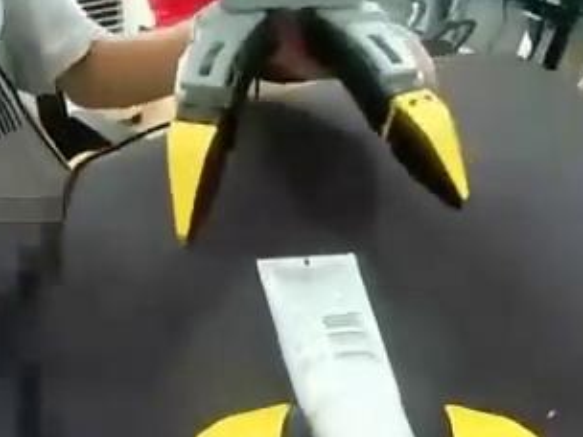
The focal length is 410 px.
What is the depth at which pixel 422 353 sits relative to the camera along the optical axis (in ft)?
0.504

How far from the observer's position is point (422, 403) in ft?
0.450

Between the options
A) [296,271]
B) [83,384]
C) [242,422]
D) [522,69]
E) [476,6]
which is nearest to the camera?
[242,422]

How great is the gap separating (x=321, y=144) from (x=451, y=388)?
17.2 centimetres

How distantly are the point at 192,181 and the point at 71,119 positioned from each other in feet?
1.960

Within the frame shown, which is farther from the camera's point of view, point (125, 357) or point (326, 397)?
point (125, 357)

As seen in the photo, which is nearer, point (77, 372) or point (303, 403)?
point (303, 403)

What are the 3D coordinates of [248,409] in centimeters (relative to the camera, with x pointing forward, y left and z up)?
(13.5, 1.8, -6.8)

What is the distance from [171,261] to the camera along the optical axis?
0.603ft

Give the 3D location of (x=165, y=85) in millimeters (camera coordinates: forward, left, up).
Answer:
(341, 117, 117)

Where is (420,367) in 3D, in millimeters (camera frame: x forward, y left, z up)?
(149, -50, -60)

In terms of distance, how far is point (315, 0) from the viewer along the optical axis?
18.6 centimetres

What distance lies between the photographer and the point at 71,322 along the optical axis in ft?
0.508

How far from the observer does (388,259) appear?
7.52 inches

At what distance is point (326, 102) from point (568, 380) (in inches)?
9.94

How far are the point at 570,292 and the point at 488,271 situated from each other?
0.168ft

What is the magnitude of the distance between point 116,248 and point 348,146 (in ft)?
0.515

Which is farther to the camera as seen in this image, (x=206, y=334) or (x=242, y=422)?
(x=206, y=334)

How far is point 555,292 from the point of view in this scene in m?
0.178

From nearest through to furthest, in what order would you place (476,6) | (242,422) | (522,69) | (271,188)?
(242,422), (271,188), (522,69), (476,6)

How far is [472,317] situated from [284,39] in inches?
7.03

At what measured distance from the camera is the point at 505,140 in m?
0.291

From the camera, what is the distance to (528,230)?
0.213 m
